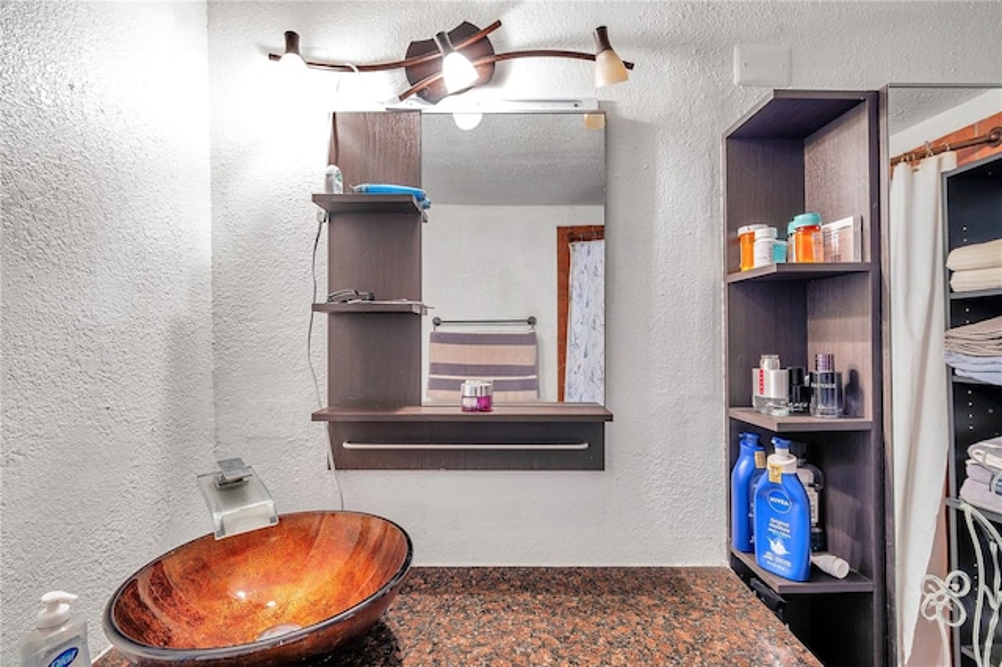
Quick one: depth of the dark wood shelving unit at x=393, y=334 in cm? Format: JSON

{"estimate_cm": 106}

Judging by the image, how wide do you think the tall plastic bottle at x=783, y=517 is in cm? Format: JSON

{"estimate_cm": 9}

Quick one: the tall plastic bottle at x=783, y=517 or the curved light fixture bar at x=478, y=55, which is bigger? Format: JSON

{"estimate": "curved light fixture bar"}

